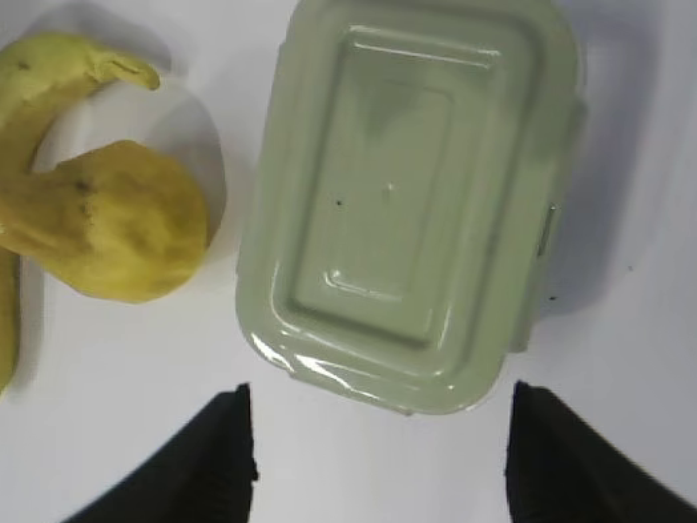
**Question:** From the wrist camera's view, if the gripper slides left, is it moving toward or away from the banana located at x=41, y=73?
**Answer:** toward

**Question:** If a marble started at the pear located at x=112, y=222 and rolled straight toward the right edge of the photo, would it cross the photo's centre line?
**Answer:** yes

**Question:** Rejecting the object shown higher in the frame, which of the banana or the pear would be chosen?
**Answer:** the pear

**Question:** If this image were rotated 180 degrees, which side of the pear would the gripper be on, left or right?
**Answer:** left

